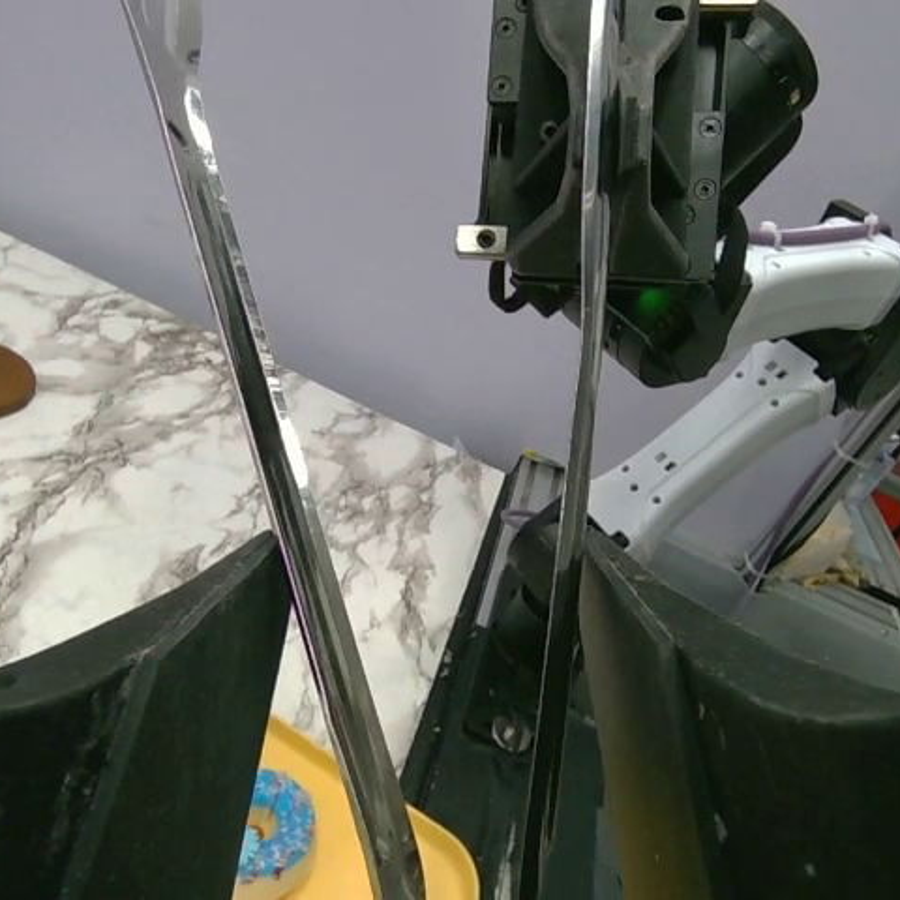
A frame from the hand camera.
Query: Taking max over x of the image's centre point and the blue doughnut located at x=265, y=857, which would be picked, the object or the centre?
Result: the centre
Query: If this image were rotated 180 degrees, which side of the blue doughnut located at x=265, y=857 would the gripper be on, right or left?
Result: left
